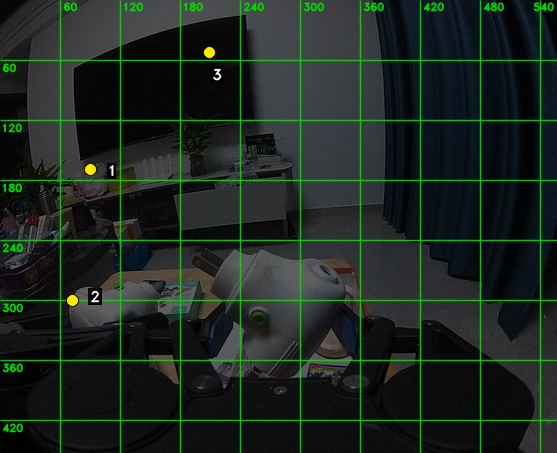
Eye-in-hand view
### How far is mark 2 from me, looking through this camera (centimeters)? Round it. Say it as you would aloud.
Fourteen centimetres.

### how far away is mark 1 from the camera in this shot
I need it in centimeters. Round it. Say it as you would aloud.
One hundred forty centimetres.

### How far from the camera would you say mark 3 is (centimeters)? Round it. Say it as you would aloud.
One hundred thirty-five centimetres.

